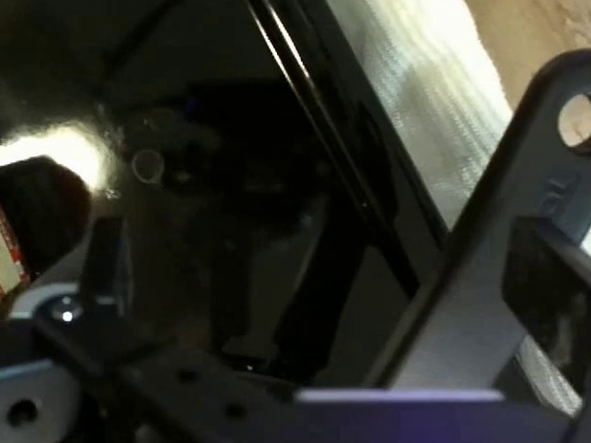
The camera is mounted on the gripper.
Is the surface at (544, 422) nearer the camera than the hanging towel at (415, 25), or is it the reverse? surface at (544, 422)
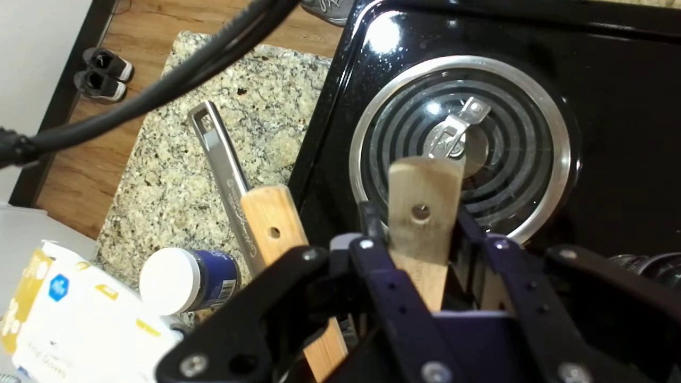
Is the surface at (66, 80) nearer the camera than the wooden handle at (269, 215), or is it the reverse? wooden handle at (269, 215)
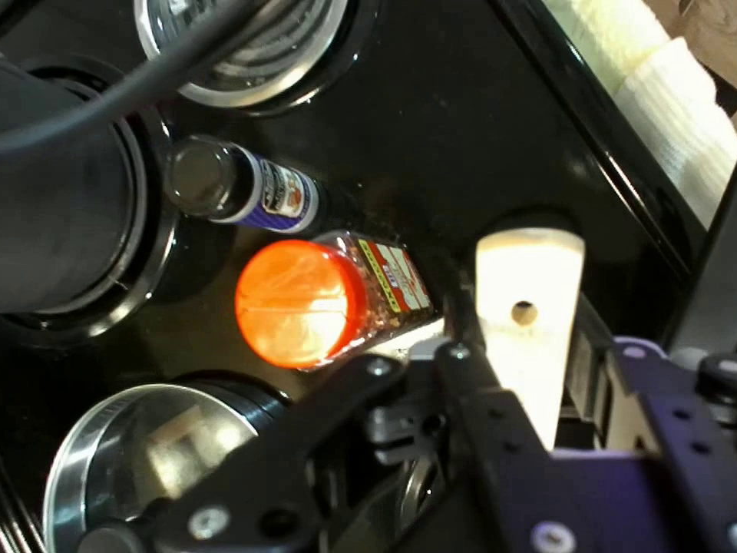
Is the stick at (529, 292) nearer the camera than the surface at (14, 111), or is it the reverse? stick at (529, 292)
